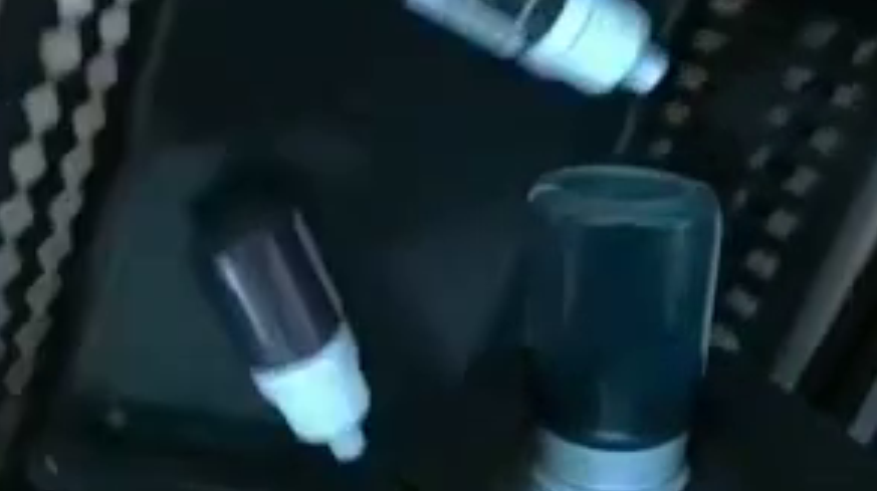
depth of the small bottle at (278,302) = 0.157 m.
the small bottle at (278,302) width = 0.017 m.
max dimension of the small bottle at (278,302) = 0.052 m.
